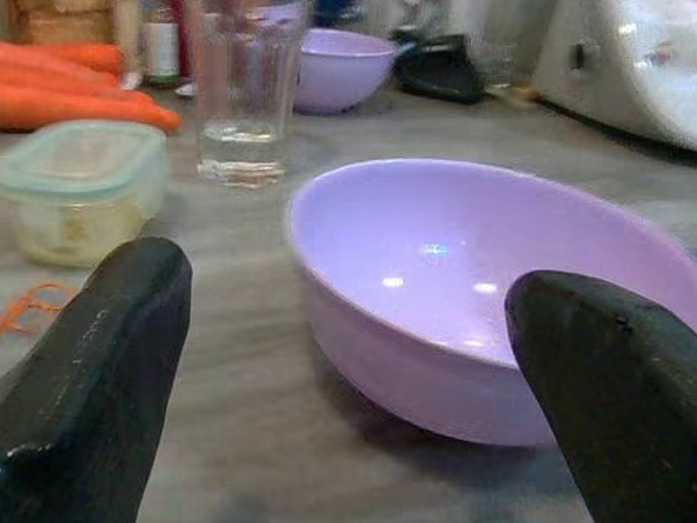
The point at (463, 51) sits 61.3 cm from the camera.
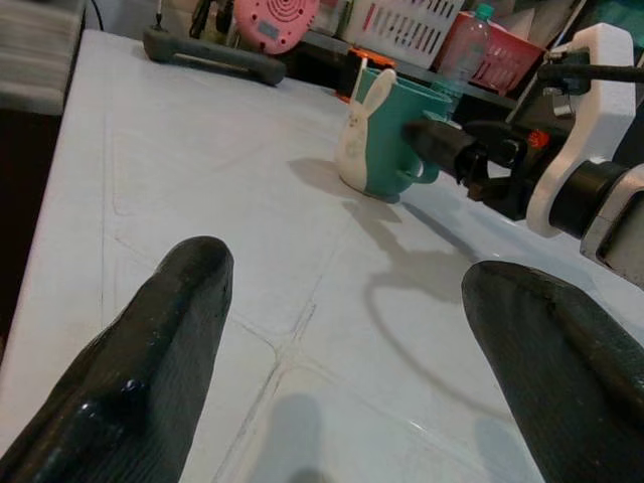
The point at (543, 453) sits 7.3 cm from the camera.
